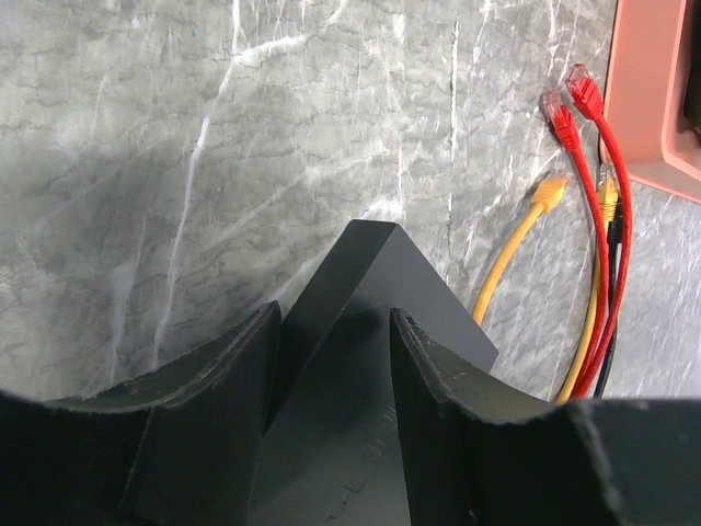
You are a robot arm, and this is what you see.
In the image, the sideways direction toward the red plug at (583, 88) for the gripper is right.
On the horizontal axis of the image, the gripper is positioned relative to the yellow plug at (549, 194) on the left.
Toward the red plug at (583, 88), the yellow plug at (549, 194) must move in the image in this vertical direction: up.
